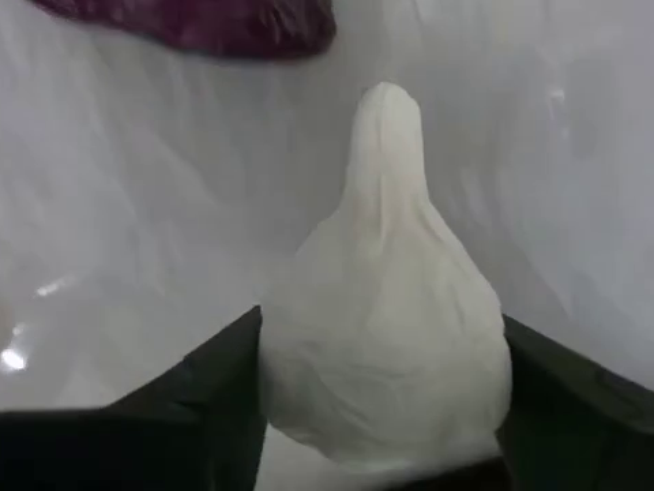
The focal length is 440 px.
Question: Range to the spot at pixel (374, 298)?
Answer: roughly 3.0 inches

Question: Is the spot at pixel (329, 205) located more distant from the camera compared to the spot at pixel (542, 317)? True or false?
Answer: false

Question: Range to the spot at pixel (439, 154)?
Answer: roughly 4.3 inches

